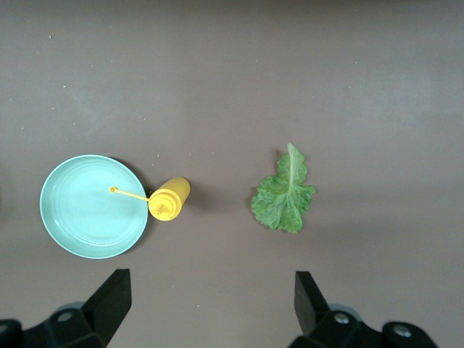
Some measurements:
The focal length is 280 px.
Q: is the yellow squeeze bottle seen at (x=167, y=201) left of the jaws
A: yes
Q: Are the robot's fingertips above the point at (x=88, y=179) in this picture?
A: no
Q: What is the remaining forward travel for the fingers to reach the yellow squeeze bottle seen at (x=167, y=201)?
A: approximately 23.1 centimetres
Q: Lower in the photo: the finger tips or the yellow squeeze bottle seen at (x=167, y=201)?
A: the finger tips
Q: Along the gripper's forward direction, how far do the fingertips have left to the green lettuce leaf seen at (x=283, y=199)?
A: approximately 36.7 centimetres
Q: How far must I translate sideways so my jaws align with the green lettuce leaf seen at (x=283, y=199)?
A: right: 10.7 centimetres
